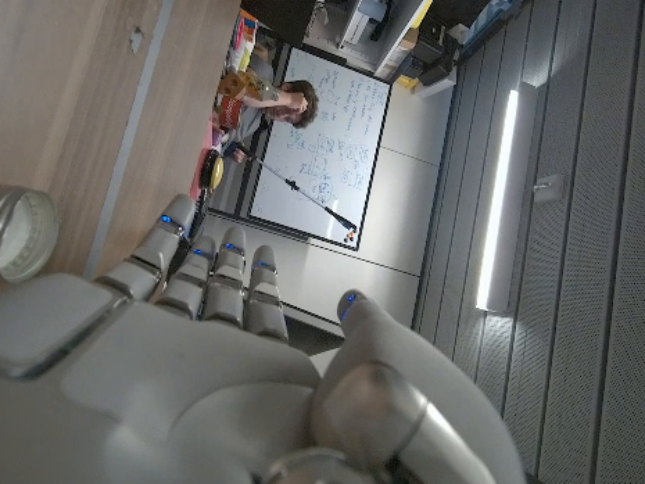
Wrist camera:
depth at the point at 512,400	5.3 feet
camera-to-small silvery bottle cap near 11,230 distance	0.4 feet
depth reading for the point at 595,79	5.6 feet
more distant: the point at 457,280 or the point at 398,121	the point at 398,121
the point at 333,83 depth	7.1 feet
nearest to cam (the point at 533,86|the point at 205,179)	the point at 205,179
